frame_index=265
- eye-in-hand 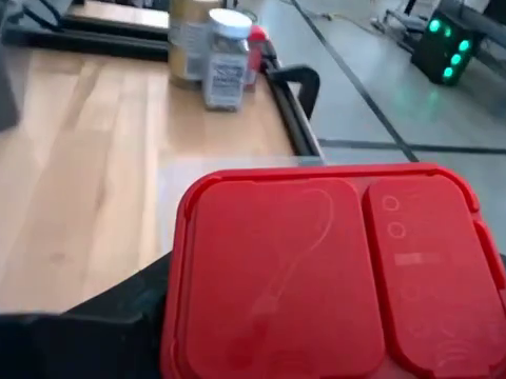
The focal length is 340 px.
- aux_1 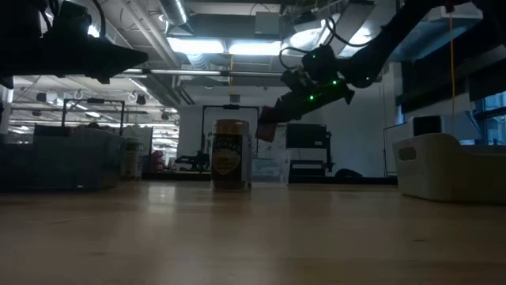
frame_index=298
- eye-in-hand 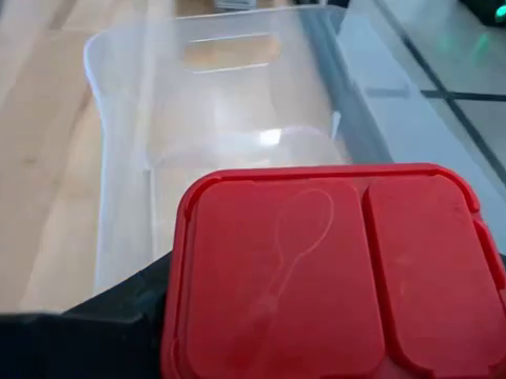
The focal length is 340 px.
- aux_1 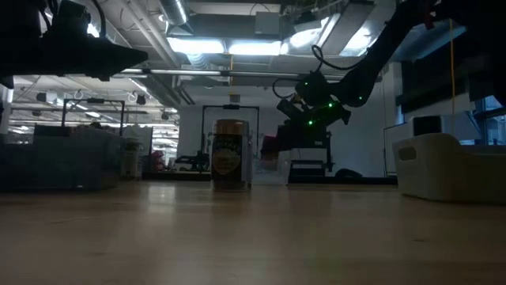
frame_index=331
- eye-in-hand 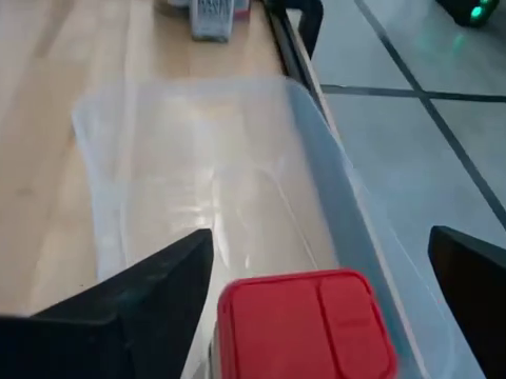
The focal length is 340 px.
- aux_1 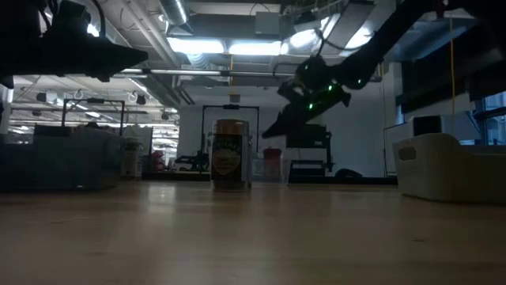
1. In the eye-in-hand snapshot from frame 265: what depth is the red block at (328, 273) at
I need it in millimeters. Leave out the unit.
62
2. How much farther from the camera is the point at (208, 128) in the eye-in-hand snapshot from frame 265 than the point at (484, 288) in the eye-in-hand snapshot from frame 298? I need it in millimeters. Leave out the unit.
339
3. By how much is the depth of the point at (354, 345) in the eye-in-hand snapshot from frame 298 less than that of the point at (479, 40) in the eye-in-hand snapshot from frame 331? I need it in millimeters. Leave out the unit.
2406
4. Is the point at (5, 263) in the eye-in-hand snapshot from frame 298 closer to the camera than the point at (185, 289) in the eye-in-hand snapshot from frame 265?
no
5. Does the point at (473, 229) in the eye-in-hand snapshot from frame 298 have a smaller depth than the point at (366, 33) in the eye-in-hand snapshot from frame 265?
yes
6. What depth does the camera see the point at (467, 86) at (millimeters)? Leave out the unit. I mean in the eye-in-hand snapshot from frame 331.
2025
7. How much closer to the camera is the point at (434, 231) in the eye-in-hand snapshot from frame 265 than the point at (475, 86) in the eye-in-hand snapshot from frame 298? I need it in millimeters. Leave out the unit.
1842
